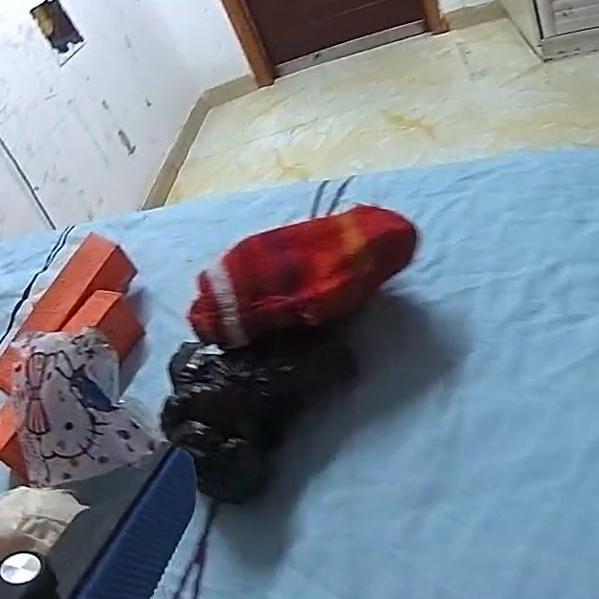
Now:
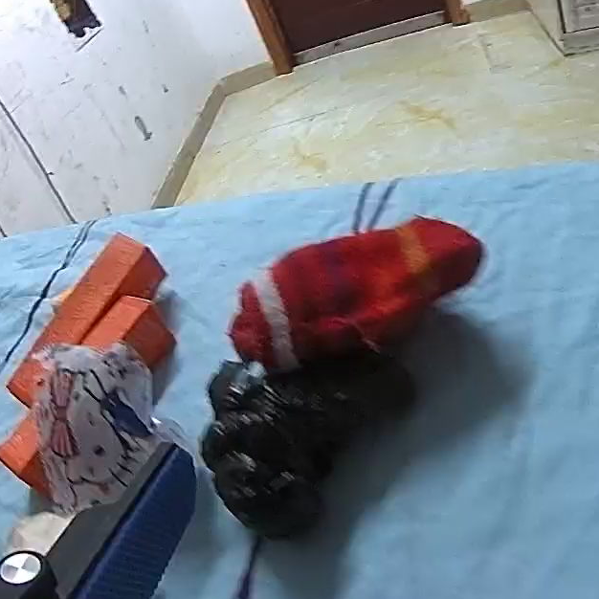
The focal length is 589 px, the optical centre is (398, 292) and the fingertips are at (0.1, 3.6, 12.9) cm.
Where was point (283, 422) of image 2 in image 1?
[232, 391]
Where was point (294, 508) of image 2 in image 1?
[242, 471]
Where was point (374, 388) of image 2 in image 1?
[319, 362]
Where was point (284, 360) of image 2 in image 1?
[233, 336]
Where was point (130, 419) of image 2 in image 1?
[96, 395]
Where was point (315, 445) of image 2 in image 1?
[264, 415]
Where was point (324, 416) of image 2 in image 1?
[269, 386]
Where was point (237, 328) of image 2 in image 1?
[194, 311]
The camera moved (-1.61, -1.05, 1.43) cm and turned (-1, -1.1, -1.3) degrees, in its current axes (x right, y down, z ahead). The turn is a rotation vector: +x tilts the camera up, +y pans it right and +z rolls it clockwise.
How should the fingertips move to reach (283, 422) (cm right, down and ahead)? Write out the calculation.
Match in image 1: (232, 391)
Lens distortion: small
With the camera's turn undone = (232, 391) rotated by (1, 1.1, 1.3) degrees = (243, 376)
Disparity in y = 376 - 422 = -46 px
Pixels from centre = 376 - 292 = 84 px
Depth = (focal length * move down - pixels from centre * move ahead) / disparity = (589 * (-1.05) - 84 * 1.43) / (-46) = (-618.45 - 120.12) / (-46) = -738.57 / (-46) = 16.1 cm
Right of the camera = (x - centre x) * depth / focal length = (283 - 398) * 16.1 / 589 = -3.1 cm
Down from the camera = (y - centre y) * depth / focal length = (422 - 292) * 16.1 / 589 = 3.6 cm
Offset = (right, down, depth) - fingertips = (-3.1, 3.6, 16.1) - (0.1, 3.6, 12.9) = (-3.2, 0.0, 3.2) cm
If I closed now, would that point be between the fingertips? no
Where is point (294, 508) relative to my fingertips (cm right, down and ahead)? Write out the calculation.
Match in image 1: (242, 471)
Lens distortion: significant, but it mostly cancels in the depth
With the camera's turn undone = (242, 471) rotated by (1, 1.1, 1.3) degrees = (251, 456)
Disparity in y = 456 - 508 = -52 px
Pixels from centre = 456 - 292 = 164 px
Depth = (focal length * move down - pixels from centre * move ahead) / disparity = (589 * (-1.05) - 164 * 1.43) / (-52) = (-618.45 - 234.52) / (-52) = -852.97 / (-52) = 16.4 cm
Right of the camera ≈ -3.1 cm
Down from the camera ≈ 6.4 cm
Offset = (right, down, depth) - fingertips = (-3.1, 6.4, 16.4) - (0.1, 3.6, 12.9) = (-3.2, 2.8, 3.5) cm
If I closed now, would that point be between the fingertips? no
